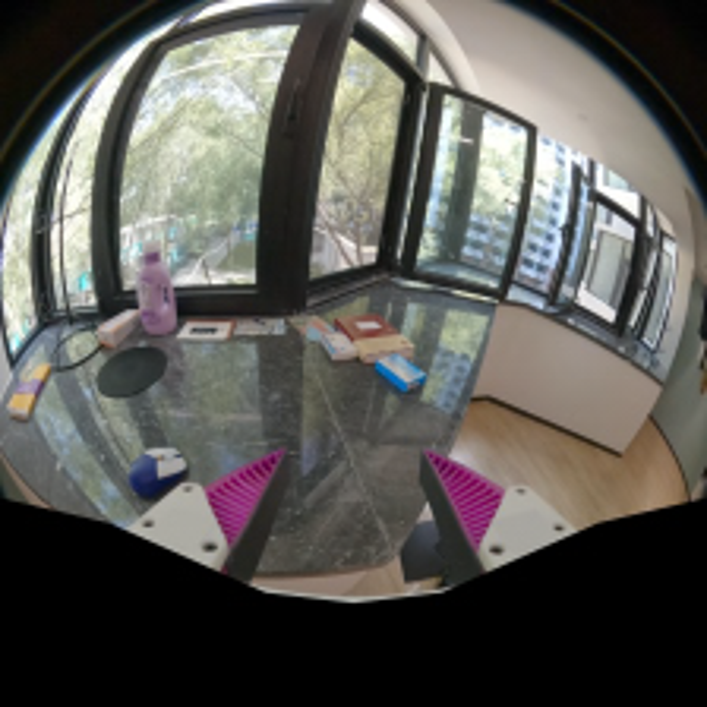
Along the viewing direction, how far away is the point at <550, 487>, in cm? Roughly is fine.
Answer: About 129 cm.
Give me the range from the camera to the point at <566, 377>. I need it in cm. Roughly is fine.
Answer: It's roughly 161 cm from the lens.
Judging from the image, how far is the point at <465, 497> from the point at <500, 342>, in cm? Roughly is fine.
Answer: approx 199 cm
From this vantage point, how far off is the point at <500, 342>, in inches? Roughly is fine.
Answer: The depth is 71 in.
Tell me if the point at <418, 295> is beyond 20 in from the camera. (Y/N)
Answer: Y
